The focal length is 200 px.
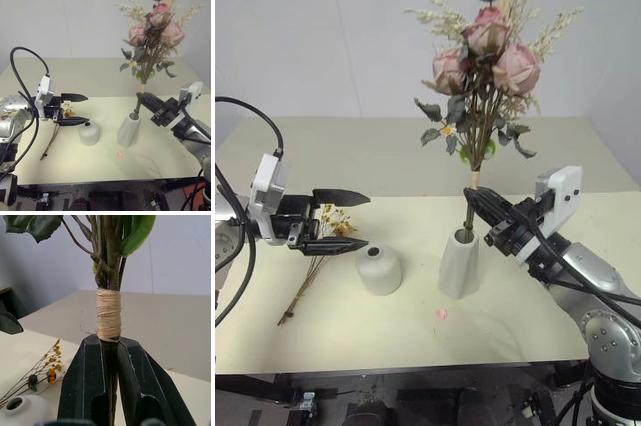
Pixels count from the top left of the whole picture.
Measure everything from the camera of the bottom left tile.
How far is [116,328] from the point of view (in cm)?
9.0

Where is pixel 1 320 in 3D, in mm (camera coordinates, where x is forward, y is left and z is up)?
(233, 125, 0)

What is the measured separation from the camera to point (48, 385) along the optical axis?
389mm

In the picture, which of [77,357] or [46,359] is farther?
[46,359]

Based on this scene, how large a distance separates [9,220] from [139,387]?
125 mm

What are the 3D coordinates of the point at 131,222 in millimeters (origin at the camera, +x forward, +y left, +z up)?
(91, -12, 44)

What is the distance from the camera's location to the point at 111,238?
3.49 inches

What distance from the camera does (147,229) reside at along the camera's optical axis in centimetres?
8.9

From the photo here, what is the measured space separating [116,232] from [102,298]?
29 mm

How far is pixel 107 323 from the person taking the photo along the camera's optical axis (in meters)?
0.090

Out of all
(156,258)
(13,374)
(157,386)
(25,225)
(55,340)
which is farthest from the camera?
(156,258)

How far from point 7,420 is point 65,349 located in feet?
0.935

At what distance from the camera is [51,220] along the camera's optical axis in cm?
10.6

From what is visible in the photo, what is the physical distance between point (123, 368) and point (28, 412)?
0.625ft

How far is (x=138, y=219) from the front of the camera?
0.089 meters

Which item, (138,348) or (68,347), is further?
(68,347)

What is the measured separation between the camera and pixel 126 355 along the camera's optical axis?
0.253 ft
